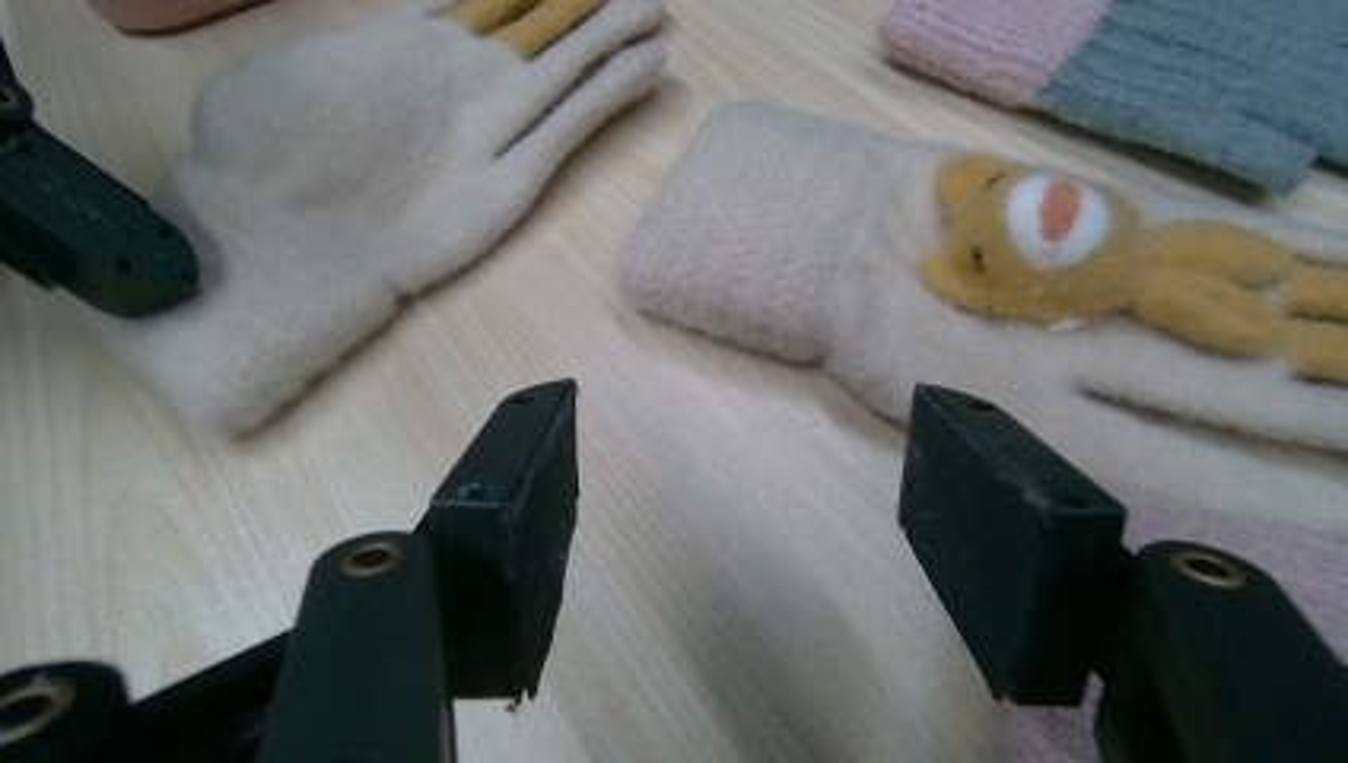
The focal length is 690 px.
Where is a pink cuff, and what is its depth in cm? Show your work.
Location: (993, 46)
Edges: (891, 54), (1072, 54)
Size in pixels = 1072 − 891 = 181 px
Real size ≈ 4.9 cm
Distance = focal length × real size / size in pixels = 690 × 4.9 / 181 = 18.7 cm
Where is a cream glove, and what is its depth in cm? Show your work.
Location: (386, 135)
Edges: (285, 44), (457, 269)
Size in pixels = √((457 − 285)² + (269 − 44)²) = 283 px
Real size ≈ 7.8 cm
Distance = focal length × real size / size in pixels = 690 × 7.8 / 283 = 19.0 cm
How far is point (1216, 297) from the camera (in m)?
0.14
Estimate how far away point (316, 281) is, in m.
0.17
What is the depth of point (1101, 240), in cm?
13.6
